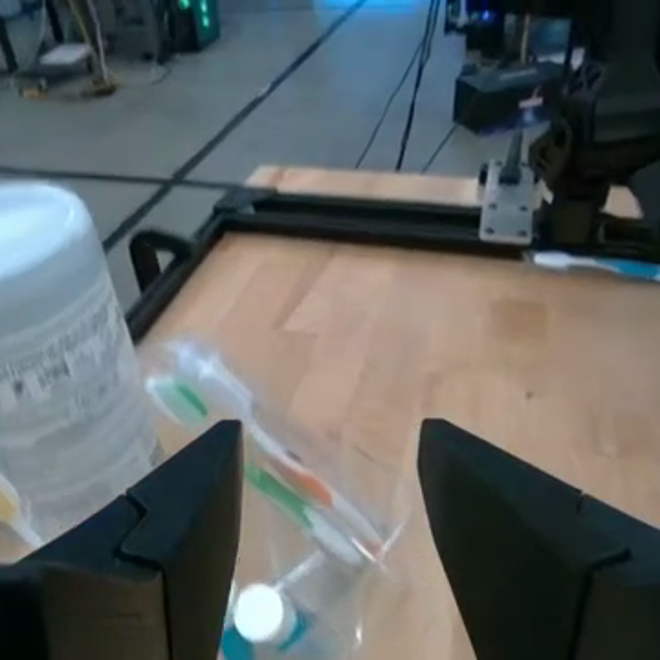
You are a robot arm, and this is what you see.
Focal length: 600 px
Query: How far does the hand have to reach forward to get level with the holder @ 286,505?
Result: 0.156 m
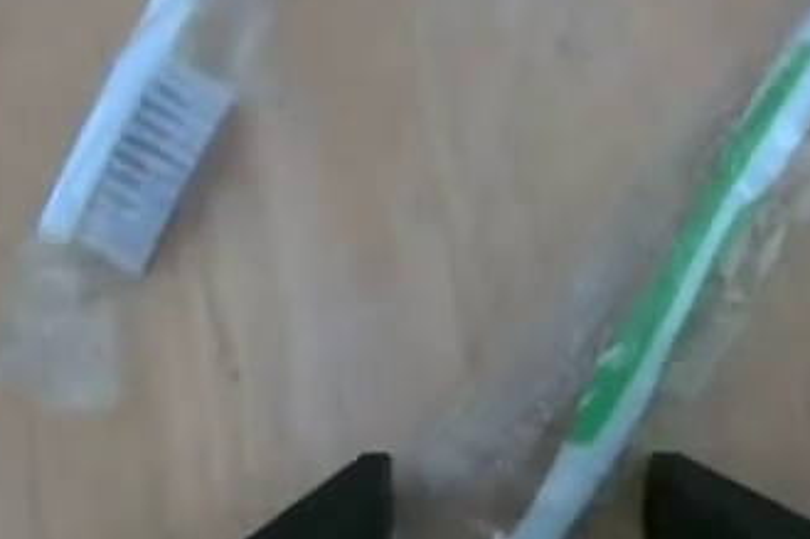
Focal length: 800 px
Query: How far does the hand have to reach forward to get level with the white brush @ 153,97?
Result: 0.013 m
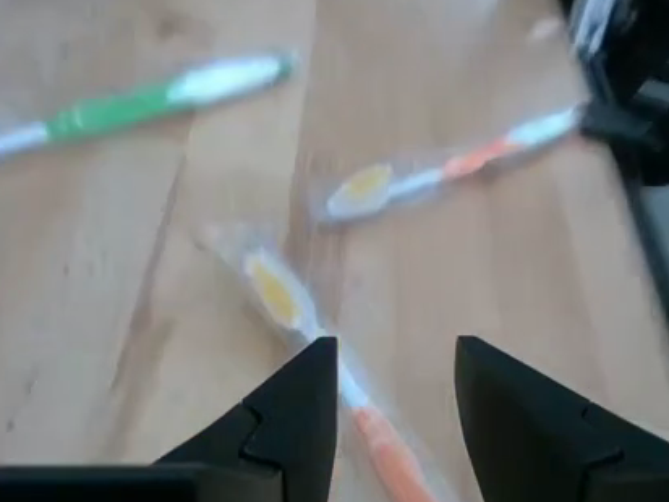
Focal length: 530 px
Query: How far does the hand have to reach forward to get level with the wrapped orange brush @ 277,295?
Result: 0.079 m
